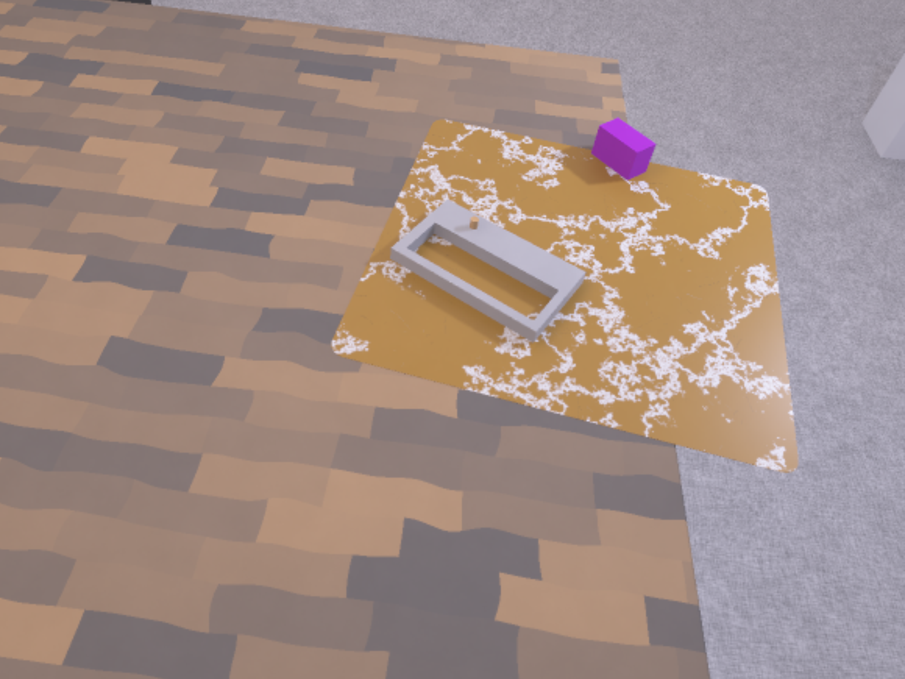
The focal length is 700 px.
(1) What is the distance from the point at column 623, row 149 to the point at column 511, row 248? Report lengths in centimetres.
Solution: 19.1
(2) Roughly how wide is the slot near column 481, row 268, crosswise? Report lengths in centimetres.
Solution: 4.4
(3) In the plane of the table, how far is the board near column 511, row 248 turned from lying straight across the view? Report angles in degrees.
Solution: 35
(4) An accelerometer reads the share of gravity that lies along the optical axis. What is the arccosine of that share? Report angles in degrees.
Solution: 38
